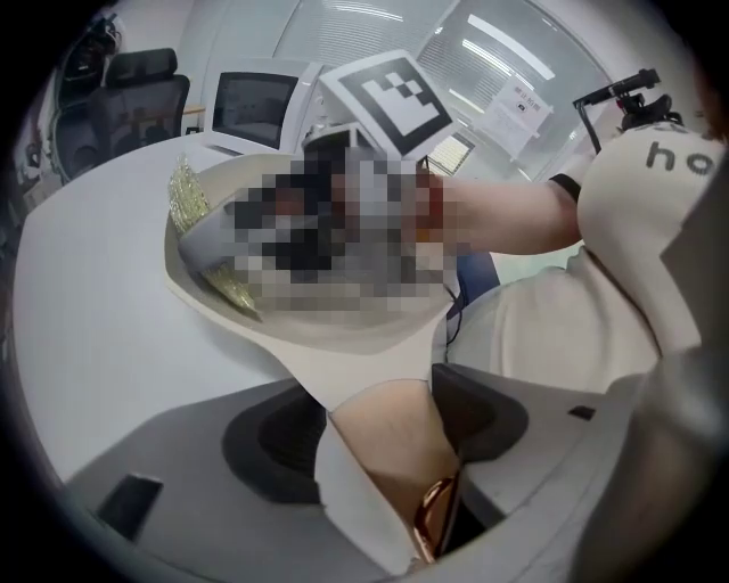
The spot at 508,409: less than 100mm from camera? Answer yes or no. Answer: yes
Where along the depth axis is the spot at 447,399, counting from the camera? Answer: approximately 7.0cm
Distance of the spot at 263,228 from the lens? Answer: approximately 7.8cm
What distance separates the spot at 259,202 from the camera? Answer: approximately 7.2cm
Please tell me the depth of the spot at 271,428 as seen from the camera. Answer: approximately 4.3cm
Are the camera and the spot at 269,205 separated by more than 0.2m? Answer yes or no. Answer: no
